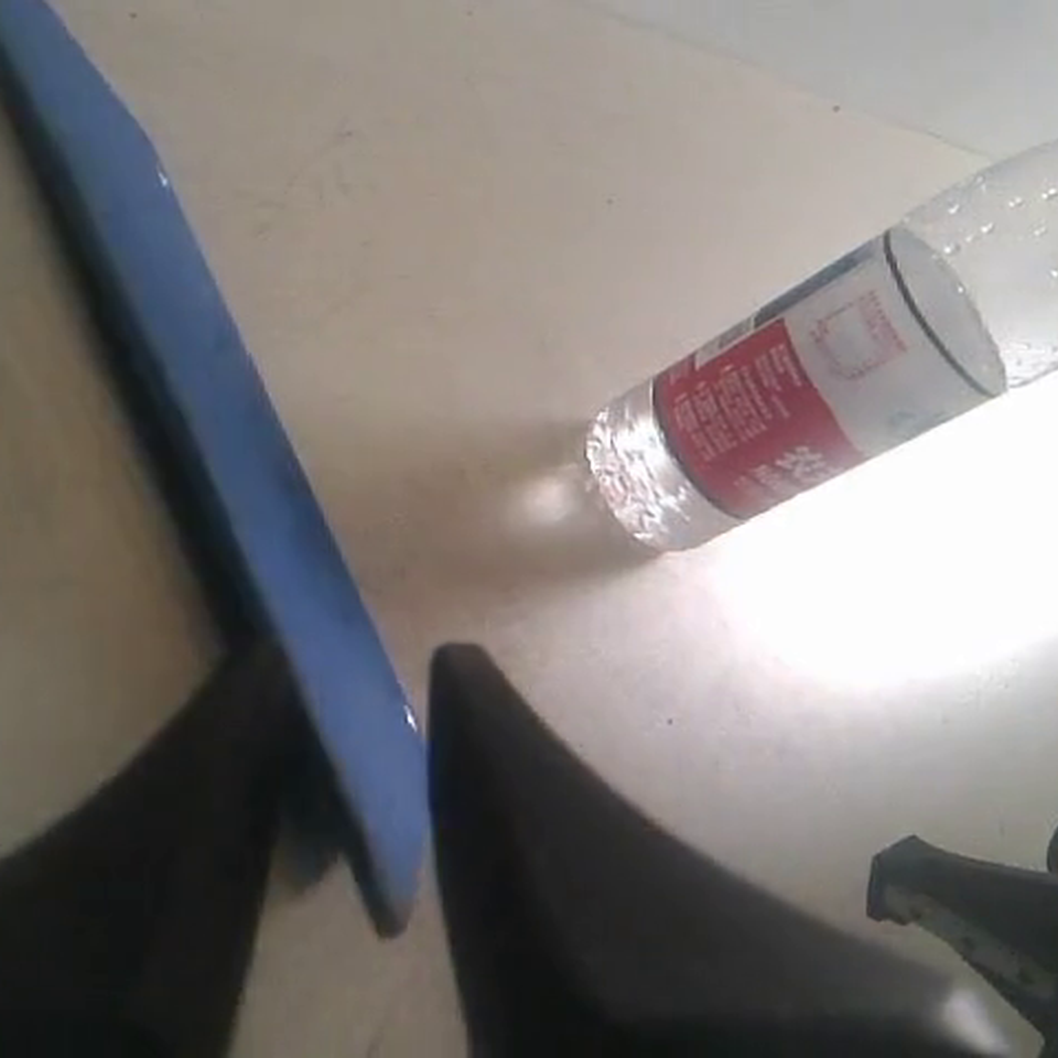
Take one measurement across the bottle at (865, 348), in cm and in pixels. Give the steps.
Physical span ≈ 6.0 cm
Opposite edges: (826, 270), (910, 437)
Apparent span = sqrt((910 - 826)^2 + (437 - 270)^2) = 187 px
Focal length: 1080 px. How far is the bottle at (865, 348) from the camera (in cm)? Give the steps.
Distance = focal length * physical span / apparent span = 1080 * 6.0 / 187 = 34.7 cm
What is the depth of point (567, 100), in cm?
57.1
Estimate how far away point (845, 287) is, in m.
0.34
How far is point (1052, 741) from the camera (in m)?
0.58
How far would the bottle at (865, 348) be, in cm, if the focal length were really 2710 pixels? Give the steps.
Distance = focal length * physical span / apparent span = 2710 * 6.0 / 187 = 87.0 cm
